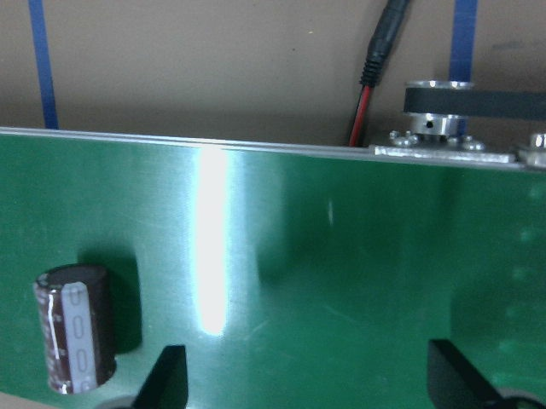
Prompt: Lateral offset, tool tip to the small roller wheel at pixel (438,125)? Answer in mm.
Response: right 55 mm

Prompt: Compute the distance along the gripper's forward axis from the finger tips to the small roller wheel at pixel (438,125). Answer in mm.
Response: 9 mm

Prompt: To point my fingers straight at the small roller wheel at pixel (438,125), up or down in my image?
Response: up

